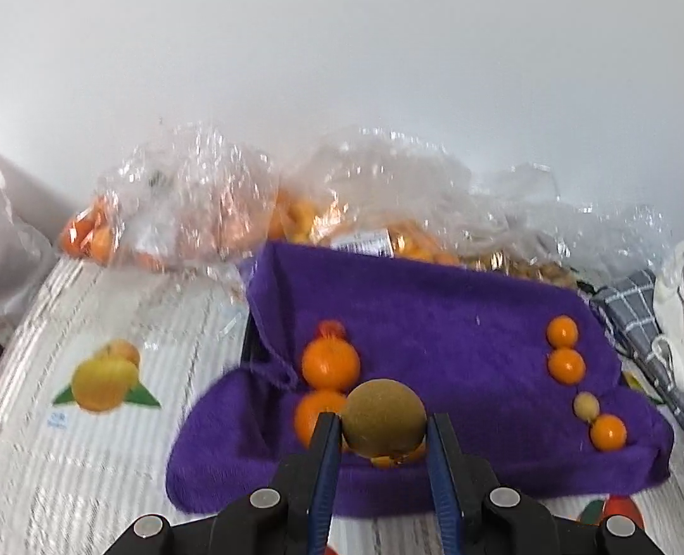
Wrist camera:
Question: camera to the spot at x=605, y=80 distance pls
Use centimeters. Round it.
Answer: 35

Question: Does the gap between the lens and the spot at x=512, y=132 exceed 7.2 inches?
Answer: Yes

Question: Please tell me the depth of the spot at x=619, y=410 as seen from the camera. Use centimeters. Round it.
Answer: 27

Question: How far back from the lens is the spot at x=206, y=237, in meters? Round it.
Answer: 0.33

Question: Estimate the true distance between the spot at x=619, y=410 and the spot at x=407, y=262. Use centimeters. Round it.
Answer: 24

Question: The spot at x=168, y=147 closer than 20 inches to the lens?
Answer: Yes

